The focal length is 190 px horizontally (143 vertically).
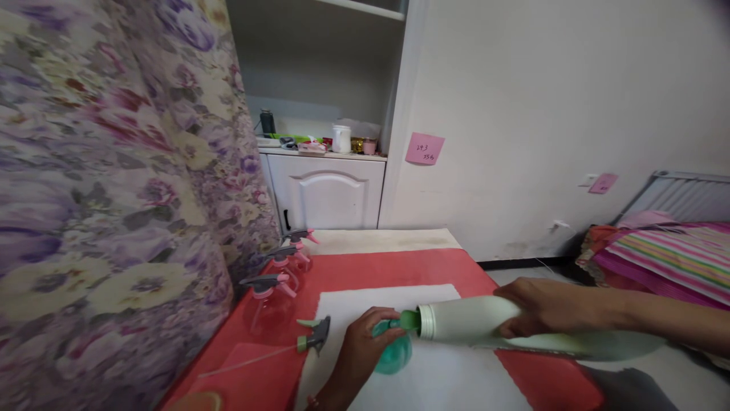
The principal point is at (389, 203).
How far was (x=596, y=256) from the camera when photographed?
1089mm

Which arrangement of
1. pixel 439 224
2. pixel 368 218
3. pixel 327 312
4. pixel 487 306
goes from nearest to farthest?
pixel 487 306
pixel 327 312
pixel 368 218
pixel 439 224

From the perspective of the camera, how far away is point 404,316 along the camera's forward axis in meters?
0.315

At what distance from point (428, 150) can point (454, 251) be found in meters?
0.552

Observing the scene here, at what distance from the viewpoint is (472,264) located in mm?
698

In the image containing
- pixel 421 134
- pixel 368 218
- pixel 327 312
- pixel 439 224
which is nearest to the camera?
pixel 327 312

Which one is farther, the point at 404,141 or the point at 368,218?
the point at 368,218

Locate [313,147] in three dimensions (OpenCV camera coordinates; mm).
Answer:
(-261, -255, 639)

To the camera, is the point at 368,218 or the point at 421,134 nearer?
the point at 421,134

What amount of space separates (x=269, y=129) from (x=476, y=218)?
1.151 m

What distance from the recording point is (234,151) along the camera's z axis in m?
0.479

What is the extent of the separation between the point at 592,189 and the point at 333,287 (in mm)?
1453

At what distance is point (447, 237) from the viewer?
2.885 feet

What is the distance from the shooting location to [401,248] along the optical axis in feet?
2.457

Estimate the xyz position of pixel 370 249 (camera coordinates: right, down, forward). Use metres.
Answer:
(-0.073, 0.238, 0.720)

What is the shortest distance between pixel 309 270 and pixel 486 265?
142.1 cm

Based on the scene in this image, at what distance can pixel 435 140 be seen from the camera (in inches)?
28.18

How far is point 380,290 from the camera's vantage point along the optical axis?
0.503m

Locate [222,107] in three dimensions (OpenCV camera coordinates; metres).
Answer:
(-0.374, -0.285, 0.417)

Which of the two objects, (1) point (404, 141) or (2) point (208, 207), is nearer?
(2) point (208, 207)

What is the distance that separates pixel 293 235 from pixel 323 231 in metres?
0.324

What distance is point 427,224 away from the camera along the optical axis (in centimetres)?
93.0

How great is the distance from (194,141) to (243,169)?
4.92 inches
